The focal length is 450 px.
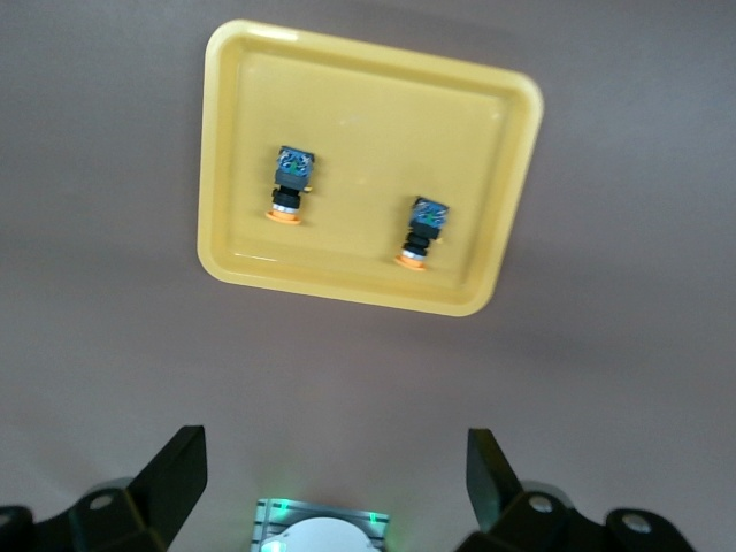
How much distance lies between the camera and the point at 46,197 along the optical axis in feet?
1.599

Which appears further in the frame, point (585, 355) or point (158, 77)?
point (585, 355)

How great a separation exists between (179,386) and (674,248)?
634 millimetres

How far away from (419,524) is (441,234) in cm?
44.8

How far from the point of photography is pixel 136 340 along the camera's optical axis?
0.550 metres

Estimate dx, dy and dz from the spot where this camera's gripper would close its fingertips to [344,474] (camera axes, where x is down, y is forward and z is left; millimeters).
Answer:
(218, 463, 27)

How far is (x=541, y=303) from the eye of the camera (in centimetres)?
54.2

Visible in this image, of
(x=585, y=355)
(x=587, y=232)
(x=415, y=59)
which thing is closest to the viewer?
(x=415, y=59)

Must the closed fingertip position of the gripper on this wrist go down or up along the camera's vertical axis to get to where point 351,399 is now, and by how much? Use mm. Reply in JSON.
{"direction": "down", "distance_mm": 100}

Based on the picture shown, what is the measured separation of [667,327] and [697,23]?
340mm

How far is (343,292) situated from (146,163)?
25.5 cm

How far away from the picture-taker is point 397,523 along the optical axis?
662mm

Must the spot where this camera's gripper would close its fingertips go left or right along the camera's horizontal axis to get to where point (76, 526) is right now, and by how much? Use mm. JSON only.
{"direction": "left", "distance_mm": 55}

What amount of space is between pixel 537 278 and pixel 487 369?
0.134m

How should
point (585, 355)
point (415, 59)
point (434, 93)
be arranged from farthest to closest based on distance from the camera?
point (585, 355), point (434, 93), point (415, 59)

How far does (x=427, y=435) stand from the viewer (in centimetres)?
60.7

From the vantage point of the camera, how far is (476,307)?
0.519 meters

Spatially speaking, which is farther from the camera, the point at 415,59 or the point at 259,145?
the point at 259,145

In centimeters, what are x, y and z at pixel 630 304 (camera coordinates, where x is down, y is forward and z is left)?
(3.3, 54.5, -32.0)

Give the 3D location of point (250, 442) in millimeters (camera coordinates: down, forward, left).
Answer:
(225, 605, 165)

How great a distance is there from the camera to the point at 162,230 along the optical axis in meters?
0.503

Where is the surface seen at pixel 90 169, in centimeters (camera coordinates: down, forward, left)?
(-11.7, 47.8, 30.5)

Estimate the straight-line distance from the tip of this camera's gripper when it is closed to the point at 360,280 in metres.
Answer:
0.361

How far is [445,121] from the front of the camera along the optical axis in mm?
468

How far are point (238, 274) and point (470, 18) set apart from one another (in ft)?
1.172

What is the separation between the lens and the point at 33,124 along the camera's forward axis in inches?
18.16

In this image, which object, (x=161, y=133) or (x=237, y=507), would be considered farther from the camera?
(x=237, y=507)
